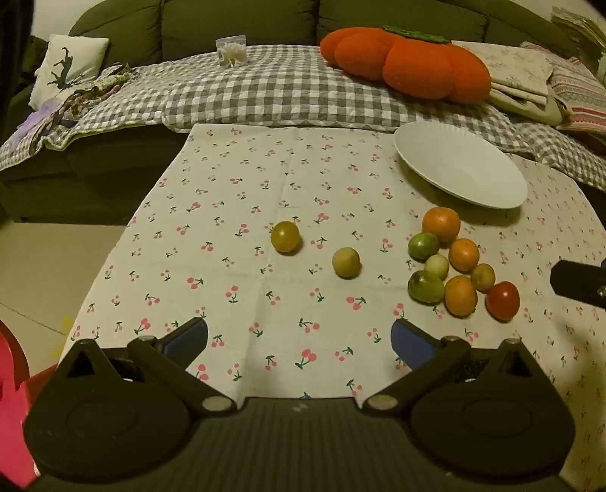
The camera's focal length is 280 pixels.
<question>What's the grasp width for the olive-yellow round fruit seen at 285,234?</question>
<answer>Maybe 1.1 in.</answer>
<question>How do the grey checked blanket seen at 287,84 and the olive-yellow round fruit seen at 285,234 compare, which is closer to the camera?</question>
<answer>I'd say the olive-yellow round fruit.</answer>
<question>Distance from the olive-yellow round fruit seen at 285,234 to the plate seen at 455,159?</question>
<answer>Just about 12.3 in.</answer>
